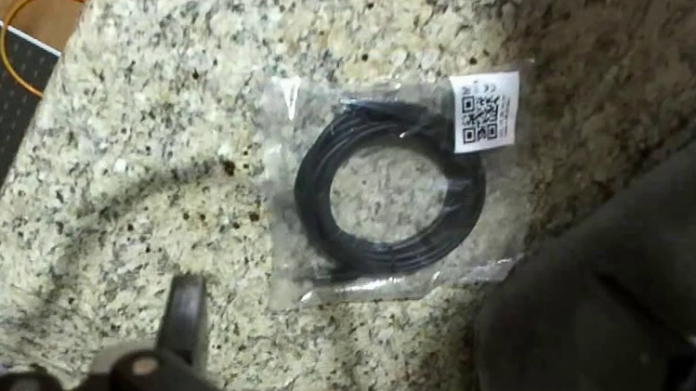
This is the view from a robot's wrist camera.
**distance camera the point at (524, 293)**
51.8 cm

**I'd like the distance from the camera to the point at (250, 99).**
46.1 cm

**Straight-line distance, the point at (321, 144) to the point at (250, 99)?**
5.7 cm

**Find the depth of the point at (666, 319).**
53.1 cm

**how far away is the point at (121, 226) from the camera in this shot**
47.4 cm

